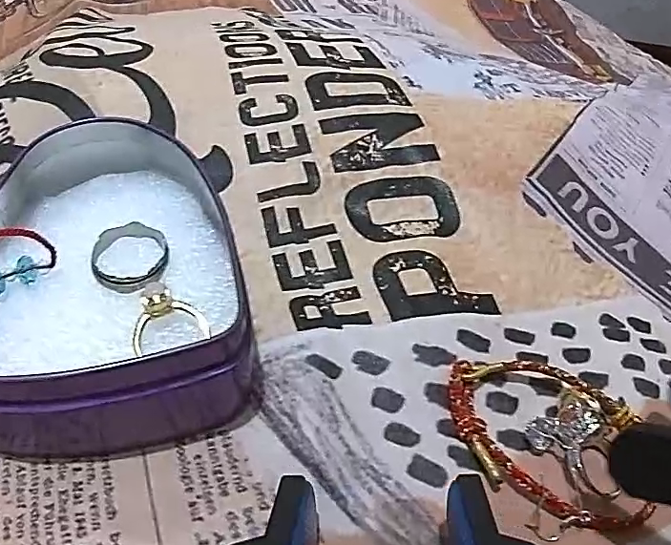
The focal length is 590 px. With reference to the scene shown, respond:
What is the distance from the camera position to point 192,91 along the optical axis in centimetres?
22.7

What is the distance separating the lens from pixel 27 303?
140 mm

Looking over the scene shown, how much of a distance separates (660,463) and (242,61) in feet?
0.716

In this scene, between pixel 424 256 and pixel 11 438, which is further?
pixel 424 256

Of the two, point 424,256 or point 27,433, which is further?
point 424,256

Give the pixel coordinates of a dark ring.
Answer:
(130, 258)

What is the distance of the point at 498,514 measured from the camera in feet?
0.450

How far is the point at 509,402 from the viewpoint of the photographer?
0.542 ft

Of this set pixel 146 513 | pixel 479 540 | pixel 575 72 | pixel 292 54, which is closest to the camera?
pixel 479 540

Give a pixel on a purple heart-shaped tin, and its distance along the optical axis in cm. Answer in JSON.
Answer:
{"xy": [77, 353], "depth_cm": 13.2}

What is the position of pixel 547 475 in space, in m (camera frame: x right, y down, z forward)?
(0.059, 0.056, 0.148)

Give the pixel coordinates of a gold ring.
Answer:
[168,320]

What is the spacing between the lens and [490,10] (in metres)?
0.520

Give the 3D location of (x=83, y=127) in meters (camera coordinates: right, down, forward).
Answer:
(-0.081, -0.048, 0.172)

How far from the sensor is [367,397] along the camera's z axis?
0.157 m

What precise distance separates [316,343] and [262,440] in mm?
35

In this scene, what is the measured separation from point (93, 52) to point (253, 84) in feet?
0.287

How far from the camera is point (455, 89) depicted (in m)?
0.258

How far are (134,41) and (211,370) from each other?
20.4 cm

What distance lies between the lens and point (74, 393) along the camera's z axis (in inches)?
4.65
